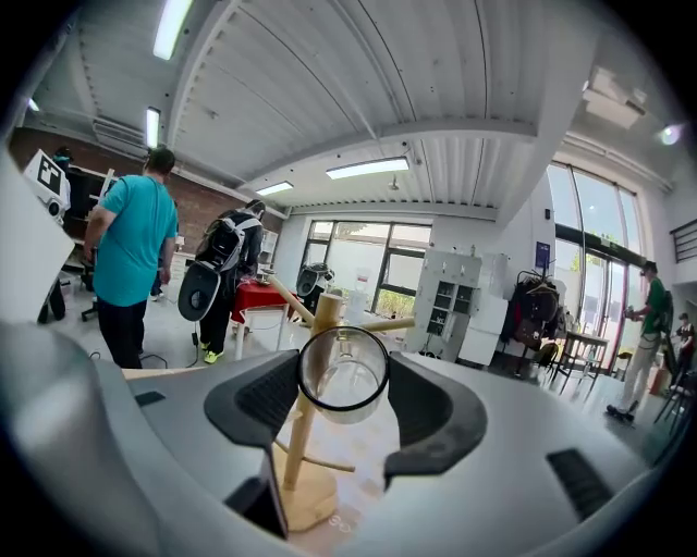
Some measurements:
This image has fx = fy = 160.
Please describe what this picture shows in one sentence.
A wide-angle view from a gripper shows its two dark fingers around a clear, round-rimmed vessel in front of a wooden stand with pegs, with several people in a bright, high-ceilinged room beyond.
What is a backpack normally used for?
A backpack is normally used for carrying belongings on one's back.
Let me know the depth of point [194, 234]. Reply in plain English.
Point [194, 234] lies at roughly 3.36 m from the camera.
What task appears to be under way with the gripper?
The gripper appears to be handling a clear cup at a wooden stand with pegs, either hanging it up or taking it off.
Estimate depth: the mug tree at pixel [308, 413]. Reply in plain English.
The z-distance from the camera to the mug tree at pixel [308, 413] is 0.13 m.
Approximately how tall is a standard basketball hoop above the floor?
A standard basketball hoop is approximately 3.05 metres, or 10 feet, above the floor.
